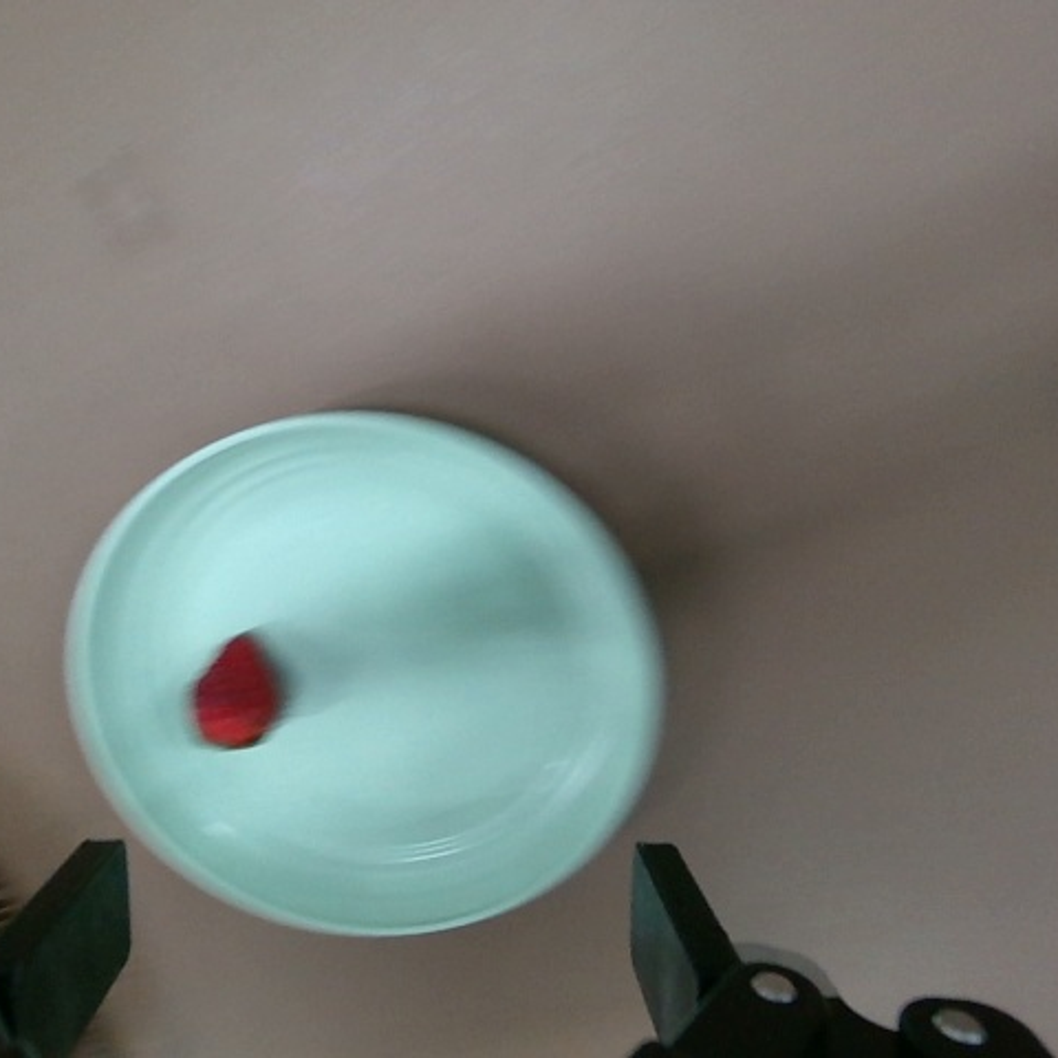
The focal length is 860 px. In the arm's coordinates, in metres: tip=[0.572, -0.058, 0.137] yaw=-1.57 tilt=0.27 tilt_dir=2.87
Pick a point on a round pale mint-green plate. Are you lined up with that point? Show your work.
Round pale mint-green plate: at (452, 638)
Where the gripper would land: (435, 583)
Offset right in the picture ≈ 0.006 m
Offset up in the picture ≈ -0.020 m
Picture right, in the arm's axes = (cos(yaw), sin(yaw)) = (cos(-1.57), sin(-1.57)) = (0.001, -1.000)
Picture up, in the arm's axes = (-sin(yaw), cos(yaw)) = (1.000, 0.001)
Move = offset right × picture right + offset up × picture up = 0.006 × (0.001, -1.000) + (-0.020) × (1.000, 0.001) = (-0.020, -0.006) m
Target = tip + move = (0.572, -0.058) + (-0.020, -0.006) = (0.552, -0.064) m
Distance to move = √((-0.020)² + (-0.006)²) = 0.021 m
Lined up (within 0.02 m)? 0.021 ≥ 0.02, so no
